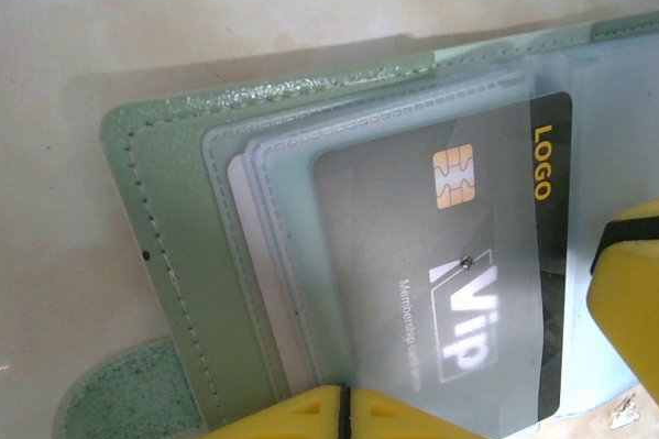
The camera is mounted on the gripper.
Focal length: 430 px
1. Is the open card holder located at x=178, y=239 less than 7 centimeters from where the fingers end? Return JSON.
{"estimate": true}
